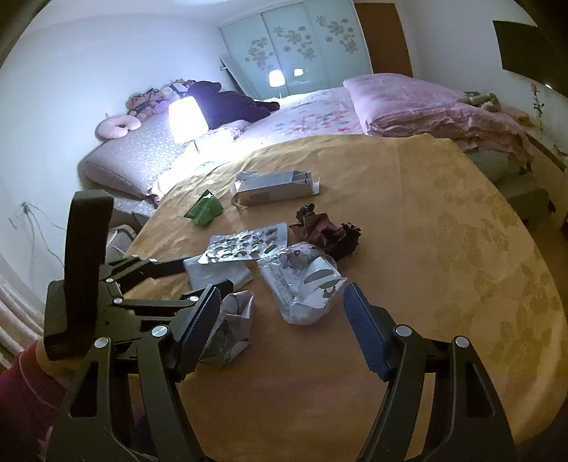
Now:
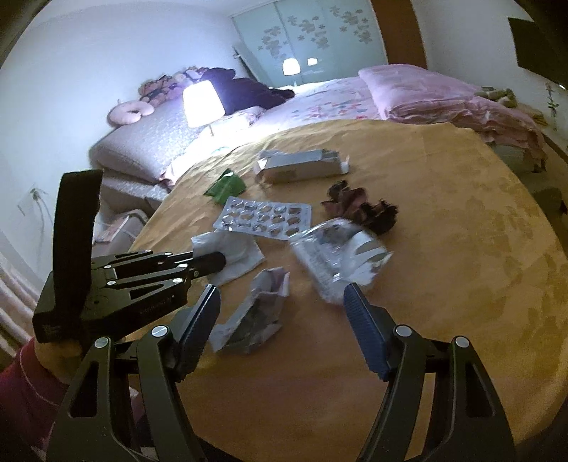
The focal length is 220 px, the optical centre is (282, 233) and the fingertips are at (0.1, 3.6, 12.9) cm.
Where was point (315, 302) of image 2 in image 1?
[280, 322]
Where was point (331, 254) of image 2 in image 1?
[292, 278]
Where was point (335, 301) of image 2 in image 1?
[296, 322]
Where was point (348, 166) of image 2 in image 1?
[320, 186]
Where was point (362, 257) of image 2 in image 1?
[318, 282]
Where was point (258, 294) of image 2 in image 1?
[224, 316]
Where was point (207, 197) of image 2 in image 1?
[187, 219]
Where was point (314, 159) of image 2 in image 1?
[286, 181]
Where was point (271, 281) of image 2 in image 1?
[236, 304]
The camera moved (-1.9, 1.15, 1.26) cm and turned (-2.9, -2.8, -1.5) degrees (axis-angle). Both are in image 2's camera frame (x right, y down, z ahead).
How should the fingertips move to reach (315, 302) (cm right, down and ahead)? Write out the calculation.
Match in image 1: (280, 322)
Lens distortion: too large to triangulate
Depth by eye ≈ 15.7 cm
Right of the camera ≈ 2.5 cm
Down from the camera ≈ 5.2 cm
From the fingertips = (right, down, depth) - fingertips = (2.5, 5.2, 15.7) - (0.1, 3.6, 12.9) = (2.4, 1.6, 2.8) cm
If I closed now, would that point be between the fingertips? no
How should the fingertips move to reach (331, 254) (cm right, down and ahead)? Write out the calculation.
Match in image 1: (292, 278)
Lens distortion: small
With the camera's turn undone = (292, 278) rotated by (2.9, 2.8, 1.5) degrees = (302, 267)
Disparity in x = 302 - 331 = -29 px
Pixels from centre = 302 - 282 = 20 px
Depth = (focal length × move right - pixels from centre × move ahead) / disparity = (220 × (-1.9) - 20 × 1.26) / (-29) = (-418 - 25.2) / (-29) = -443.2 / (-29) = 15.3 cm
Right of the camera = (x - centre x) × depth / focal length = (331 - 282) × 15.3 / 220 = 3.4 cm
Down from the camera = (y - centre y) × depth / focal length = (254 - 233) × 15.3 / 220 = 1.5 cm
From the fingertips = (right, down, depth) - fingertips = (3.4, 1.5, 15.3) - (0.1, 3.6, 12.9) = (3.3, -2.1, 2.4) cm
If I closed now, would that point be between the fingertips? no
